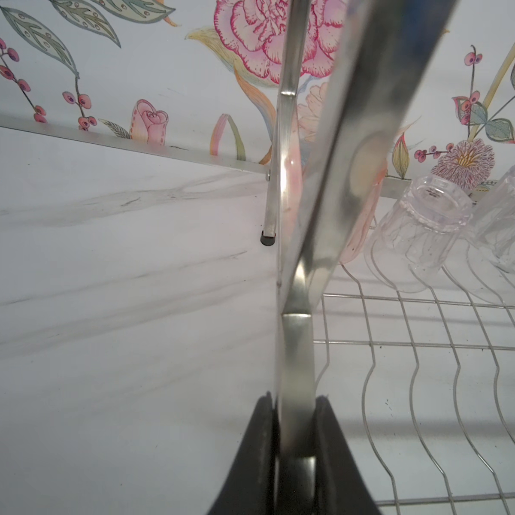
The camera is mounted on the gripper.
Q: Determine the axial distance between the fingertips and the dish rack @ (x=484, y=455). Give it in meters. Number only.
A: 0.073
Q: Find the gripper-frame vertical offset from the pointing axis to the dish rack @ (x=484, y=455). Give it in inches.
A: 5.9 down
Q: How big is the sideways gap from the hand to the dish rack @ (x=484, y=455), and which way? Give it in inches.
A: 6.0 right
